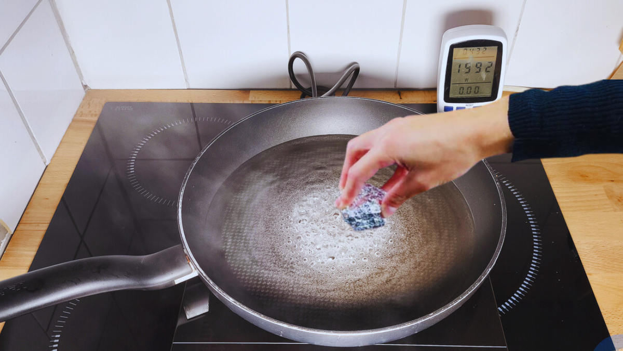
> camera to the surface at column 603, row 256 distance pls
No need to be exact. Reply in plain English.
Seen from the camera, the surface at column 603, row 256 lies at a depth of 578 mm.
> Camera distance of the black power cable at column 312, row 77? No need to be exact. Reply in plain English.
The black power cable at column 312, row 77 appears at a camera distance of 709 mm.
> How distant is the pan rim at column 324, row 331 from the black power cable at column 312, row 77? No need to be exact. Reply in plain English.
A straight line from the black power cable at column 312, row 77 to the pan rim at column 324, row 331 would be 361 mm long.
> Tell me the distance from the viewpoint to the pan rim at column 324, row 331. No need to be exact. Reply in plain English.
The estimated depth of the pan rim at column 324, row 331 from the camera is 442 mm.
